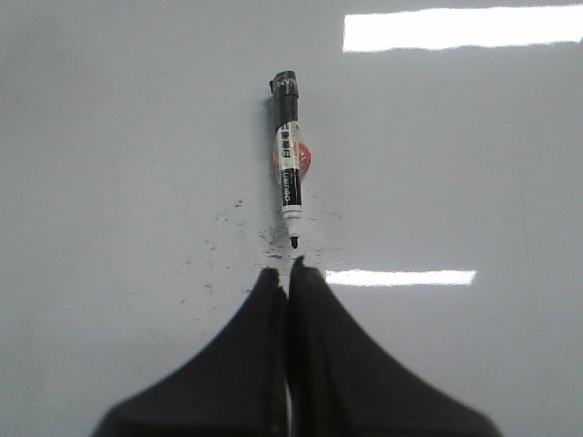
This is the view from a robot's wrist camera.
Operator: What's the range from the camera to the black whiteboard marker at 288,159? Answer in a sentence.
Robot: Seen from the camera, the black whiteboard marker at 288,159 lies at a depth of 33.1 centimetres.
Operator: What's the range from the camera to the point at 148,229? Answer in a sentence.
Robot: Seen from the camera, the point at 148,229 lies at a depth of 34.6 centimetres.
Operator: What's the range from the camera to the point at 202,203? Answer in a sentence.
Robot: Seen from the camera, the point at 202,203 lies at a depth of 35.0 centimetres.
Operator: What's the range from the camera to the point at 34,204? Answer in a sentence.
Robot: Seen from the camera, the point at 34,204 lies at a depth of 35.1 centimetres.
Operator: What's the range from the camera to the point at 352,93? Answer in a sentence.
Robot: Seen from the camera, the point at 352,93 lies at a depth of 36.9 centimetres.
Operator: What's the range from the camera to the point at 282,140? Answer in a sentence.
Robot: Seen from the camera, the point at 282,140 lies at a depth of 33.5 centimetres.
